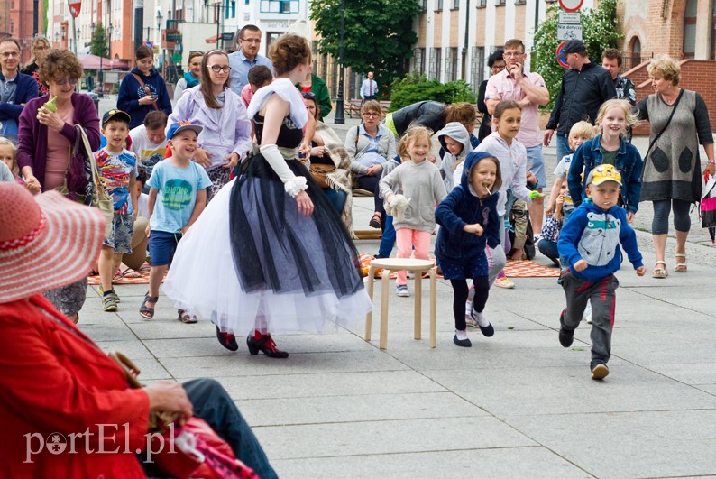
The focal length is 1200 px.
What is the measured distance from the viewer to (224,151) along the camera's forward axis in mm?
9992

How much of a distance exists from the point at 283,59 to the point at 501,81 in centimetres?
572

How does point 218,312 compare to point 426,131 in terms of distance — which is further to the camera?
point 426,131

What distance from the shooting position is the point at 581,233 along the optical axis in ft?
23.7

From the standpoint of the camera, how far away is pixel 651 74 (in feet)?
37.3

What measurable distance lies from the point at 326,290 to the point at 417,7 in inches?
2095

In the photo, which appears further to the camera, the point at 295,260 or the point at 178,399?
the point at 295,260

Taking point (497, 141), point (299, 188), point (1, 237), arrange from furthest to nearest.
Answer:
point (497, 141)
point (299, 188)
point (1, 237)

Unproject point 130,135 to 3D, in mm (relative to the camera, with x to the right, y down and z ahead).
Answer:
(-2131, -970, 11258)

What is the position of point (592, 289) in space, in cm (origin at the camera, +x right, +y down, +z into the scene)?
(141, 30, 723)

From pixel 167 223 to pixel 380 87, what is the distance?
168ft

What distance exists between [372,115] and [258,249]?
6.03 meters

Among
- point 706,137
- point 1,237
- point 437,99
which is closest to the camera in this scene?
point 1,237

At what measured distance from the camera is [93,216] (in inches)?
131

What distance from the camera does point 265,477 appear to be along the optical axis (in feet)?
12.3

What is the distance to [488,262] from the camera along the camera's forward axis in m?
8.28

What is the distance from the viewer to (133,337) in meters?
7.88

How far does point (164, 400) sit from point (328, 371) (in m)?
3.79

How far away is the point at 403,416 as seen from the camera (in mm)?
6008

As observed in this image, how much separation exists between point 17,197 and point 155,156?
8406 mm

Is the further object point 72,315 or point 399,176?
point 399,176

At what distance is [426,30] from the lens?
5894cm

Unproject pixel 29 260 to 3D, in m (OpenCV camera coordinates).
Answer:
(-0.87, 0.05, 3.17)
